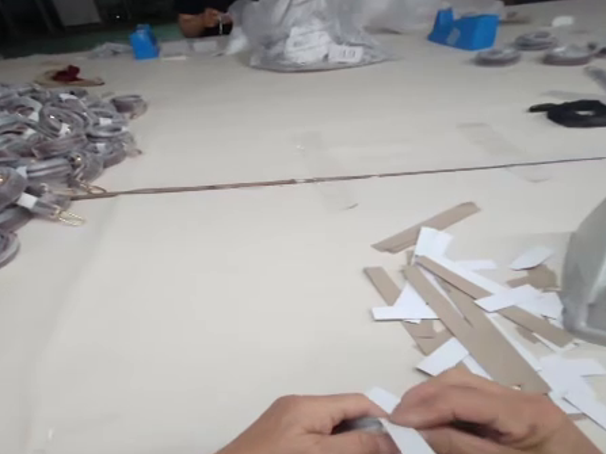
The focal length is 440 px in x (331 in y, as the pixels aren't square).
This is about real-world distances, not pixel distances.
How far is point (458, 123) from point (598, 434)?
705 millimetres

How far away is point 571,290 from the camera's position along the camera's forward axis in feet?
1.60

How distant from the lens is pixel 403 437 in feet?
0.81

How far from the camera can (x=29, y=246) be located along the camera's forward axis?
60.2 centimetres

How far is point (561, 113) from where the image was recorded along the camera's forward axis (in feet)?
2.90

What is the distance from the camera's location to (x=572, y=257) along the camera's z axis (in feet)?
1.75

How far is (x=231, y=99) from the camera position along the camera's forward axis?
1.09 m

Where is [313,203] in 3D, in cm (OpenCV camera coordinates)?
(1.1, -4.4, 67.4)

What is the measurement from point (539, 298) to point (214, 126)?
740 mm

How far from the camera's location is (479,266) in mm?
542

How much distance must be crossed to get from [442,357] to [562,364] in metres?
0.10

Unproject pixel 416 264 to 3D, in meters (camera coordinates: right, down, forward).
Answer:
(0.133, 0.063, 0.545)

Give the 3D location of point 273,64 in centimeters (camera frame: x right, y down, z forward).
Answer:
(-9.2, -59.2, 127.4)

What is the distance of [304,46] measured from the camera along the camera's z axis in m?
1.21

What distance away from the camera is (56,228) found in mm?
636
